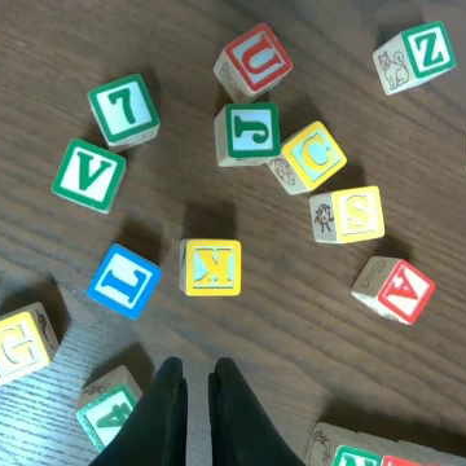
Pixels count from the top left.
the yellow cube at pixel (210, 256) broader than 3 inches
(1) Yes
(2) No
2
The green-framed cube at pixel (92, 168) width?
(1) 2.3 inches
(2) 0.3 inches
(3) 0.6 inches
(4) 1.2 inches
4
